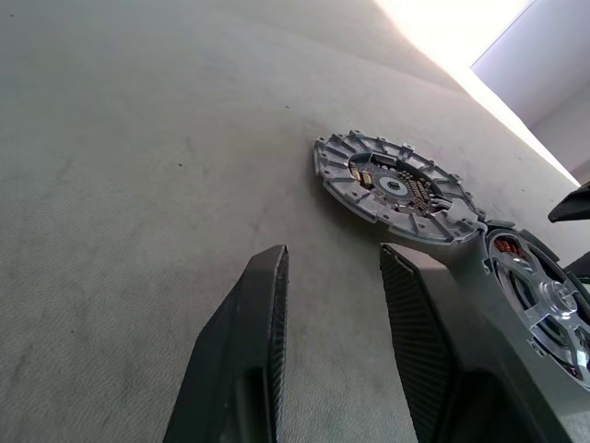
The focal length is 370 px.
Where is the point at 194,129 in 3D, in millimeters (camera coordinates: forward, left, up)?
(162, 45, 41)

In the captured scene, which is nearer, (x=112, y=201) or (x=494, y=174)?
(x=112, y=201)

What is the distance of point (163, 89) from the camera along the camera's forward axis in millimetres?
169

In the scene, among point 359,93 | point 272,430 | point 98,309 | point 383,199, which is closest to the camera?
point 272,430

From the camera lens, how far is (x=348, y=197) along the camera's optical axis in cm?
16.7

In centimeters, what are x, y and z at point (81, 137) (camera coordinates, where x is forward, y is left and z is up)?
(12.9, 7.7, 3.0)

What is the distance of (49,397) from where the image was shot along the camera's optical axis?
0.266 ft

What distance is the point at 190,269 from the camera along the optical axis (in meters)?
0.12

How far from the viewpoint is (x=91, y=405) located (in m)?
0.08

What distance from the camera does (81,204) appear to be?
114mm

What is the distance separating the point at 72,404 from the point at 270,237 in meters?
0.08

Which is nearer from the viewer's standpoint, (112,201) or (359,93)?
(112,201)

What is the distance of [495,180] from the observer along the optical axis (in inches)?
13.18

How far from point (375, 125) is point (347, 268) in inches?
5.74

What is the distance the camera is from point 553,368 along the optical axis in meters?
0.14

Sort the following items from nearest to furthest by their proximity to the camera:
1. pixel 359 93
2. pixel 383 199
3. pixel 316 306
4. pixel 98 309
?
pixel 98 309 → pixel 316 306 → pixel 383 199 → pixel 359 93

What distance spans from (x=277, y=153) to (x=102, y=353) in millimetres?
121

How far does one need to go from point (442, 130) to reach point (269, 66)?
7.45 inches

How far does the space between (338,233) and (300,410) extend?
85 millimetres

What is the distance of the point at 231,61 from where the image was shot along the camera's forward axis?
0.22m

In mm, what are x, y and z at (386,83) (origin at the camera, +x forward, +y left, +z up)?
(346, -87, 133)

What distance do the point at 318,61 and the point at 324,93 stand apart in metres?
0.05

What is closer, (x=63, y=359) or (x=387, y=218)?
(x=63, y=359)
